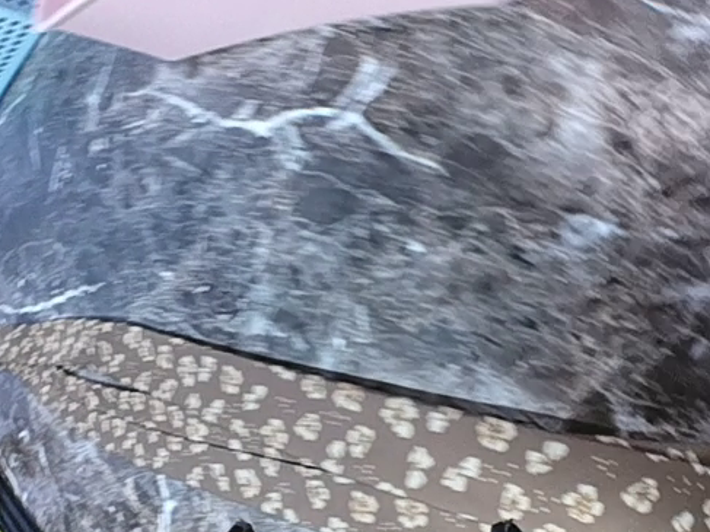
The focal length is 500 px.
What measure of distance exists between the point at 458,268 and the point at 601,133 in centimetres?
6.1

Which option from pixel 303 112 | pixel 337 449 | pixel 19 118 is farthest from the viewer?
pixel 19 118

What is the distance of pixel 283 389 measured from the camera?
0.19 metres

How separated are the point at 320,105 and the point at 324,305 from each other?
7.9 centimetres

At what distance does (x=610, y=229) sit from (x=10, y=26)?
55.9 centimetres

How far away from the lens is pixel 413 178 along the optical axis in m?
0.17

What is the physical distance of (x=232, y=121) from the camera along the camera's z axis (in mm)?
222

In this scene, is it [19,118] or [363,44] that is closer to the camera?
[363,44]

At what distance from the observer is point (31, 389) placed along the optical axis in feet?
1.16

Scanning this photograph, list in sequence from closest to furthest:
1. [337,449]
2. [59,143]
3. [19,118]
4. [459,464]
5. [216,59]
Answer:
[459,464] < [337,449] < [216,59] < [59,143] < [19,118]

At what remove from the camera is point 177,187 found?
0.24m

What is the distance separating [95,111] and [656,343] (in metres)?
0.36

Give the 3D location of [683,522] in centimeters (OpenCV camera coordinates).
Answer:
(8.9, 6.9, 10.2)

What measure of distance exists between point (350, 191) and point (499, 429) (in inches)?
3.81

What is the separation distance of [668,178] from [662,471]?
81 millimetres

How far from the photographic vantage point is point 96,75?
0.32 meters

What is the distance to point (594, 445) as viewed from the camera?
123 millimetres

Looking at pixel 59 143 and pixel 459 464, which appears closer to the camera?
pixel 459 464

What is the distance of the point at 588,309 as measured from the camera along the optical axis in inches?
5.13

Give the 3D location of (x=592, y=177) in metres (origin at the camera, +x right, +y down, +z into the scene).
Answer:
(0.069, -0.027, 0.133)

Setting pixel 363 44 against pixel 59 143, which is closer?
pixel 363 44

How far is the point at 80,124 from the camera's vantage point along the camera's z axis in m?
0.33

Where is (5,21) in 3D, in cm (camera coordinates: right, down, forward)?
(-35.5, -25.3, 38.2)
